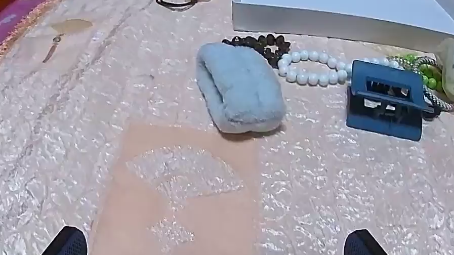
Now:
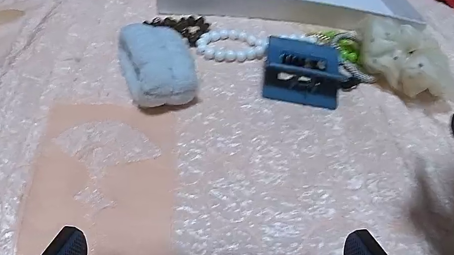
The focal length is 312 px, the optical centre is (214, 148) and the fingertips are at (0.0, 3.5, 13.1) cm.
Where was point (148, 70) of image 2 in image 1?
[232, 95]
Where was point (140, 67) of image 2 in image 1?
[224, 91]
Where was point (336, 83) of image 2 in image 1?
[421, 113]
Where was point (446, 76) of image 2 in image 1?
out of view
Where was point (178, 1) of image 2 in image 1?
[254, 18]
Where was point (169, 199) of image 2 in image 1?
[253, 235]
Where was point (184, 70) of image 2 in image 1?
[271, 96]
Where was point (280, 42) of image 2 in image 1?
[364, 67]
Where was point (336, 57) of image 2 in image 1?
[421, 85]
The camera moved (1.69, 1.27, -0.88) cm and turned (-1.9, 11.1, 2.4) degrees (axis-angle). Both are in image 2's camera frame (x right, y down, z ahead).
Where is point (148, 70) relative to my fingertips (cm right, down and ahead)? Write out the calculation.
Same point in image 1: (232, 95)
Lens distortion: too large to triangulate
Depth ≈ 20.3 cm
Right of the camera ≈ -4.5 cm
Down from the camera ≈ -5.3 cm
Offset = (right, down, depth) − fingertips = (-4.5, -5.3, 20.3) − (0.0, 3.5, 13.1) = (-4.5, -8.8, 7.2) cm
Is that point where the fingertips would close? no
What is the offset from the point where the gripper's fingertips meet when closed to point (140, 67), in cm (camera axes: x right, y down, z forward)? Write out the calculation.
Same point in image 1: (224, 91)
Lens distortion: too large to triangulate
Depth ≈ 20.5 cm
Right of the camera ≈ -5.0 cm
Down from the camera ≈ -5.6 cm
Offset = (right, down, depth) − fingertips = (-5.0, -5.6, 20.5) − (0.0, 3.5, 13.1) = (-5.0, -9.1, 7.4) cm
Is that point where the fingertips would close? no
